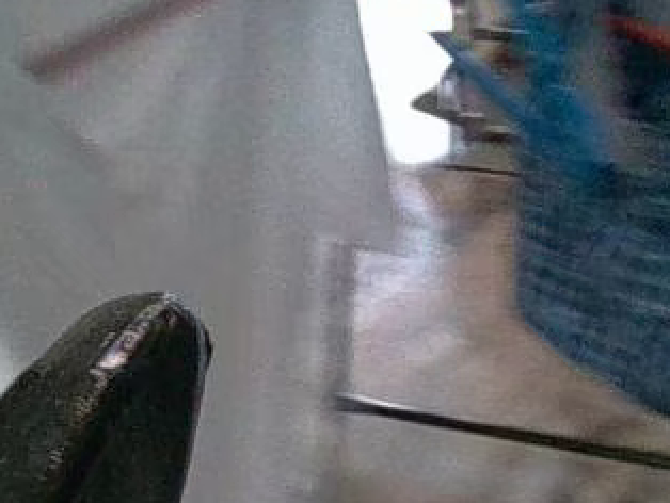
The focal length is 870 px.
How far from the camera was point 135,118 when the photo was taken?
0.493 metres

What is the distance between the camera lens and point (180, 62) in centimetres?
50.6

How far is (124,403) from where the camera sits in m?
0.075

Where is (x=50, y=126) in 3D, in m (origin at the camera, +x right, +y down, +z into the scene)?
(-0.141, -0.061, 0.444)

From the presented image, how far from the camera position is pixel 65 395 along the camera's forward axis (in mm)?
74

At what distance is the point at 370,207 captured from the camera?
0.700m

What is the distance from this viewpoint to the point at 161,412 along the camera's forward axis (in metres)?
0.083

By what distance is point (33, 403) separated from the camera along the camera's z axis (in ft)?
0.242

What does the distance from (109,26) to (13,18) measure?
0.184ft

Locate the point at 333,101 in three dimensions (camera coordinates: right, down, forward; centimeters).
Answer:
(0.0, -10.7, 63.4)

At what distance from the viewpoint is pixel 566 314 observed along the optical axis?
1.864 ft

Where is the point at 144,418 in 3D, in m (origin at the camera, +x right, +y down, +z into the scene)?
(-0.017, 0.015, 0.078)

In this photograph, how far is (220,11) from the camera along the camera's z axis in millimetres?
518
